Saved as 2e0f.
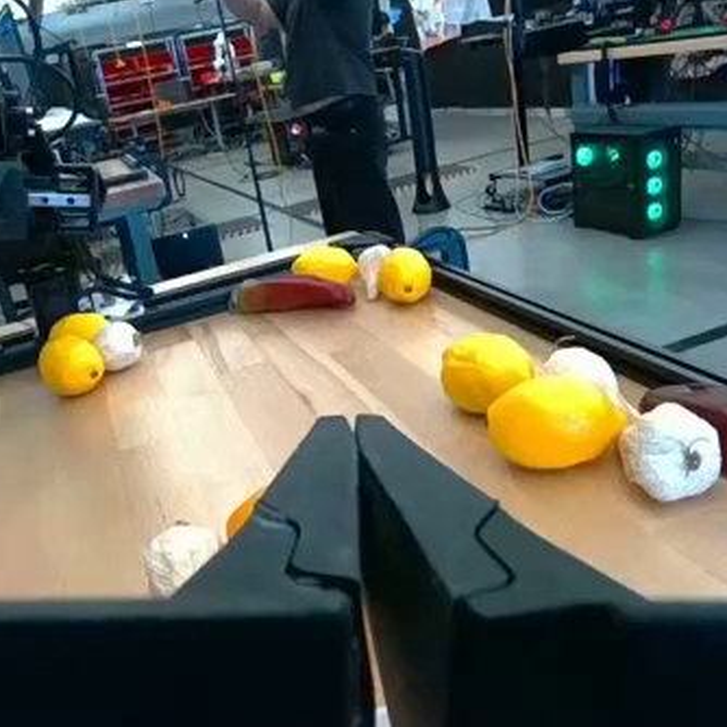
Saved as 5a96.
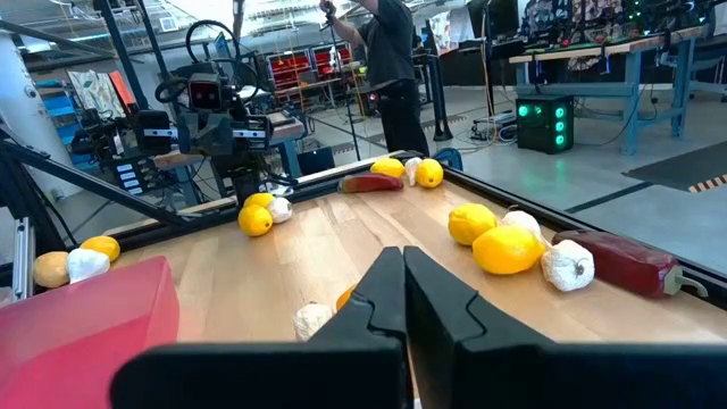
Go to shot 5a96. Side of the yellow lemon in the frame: left.
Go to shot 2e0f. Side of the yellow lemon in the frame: left.
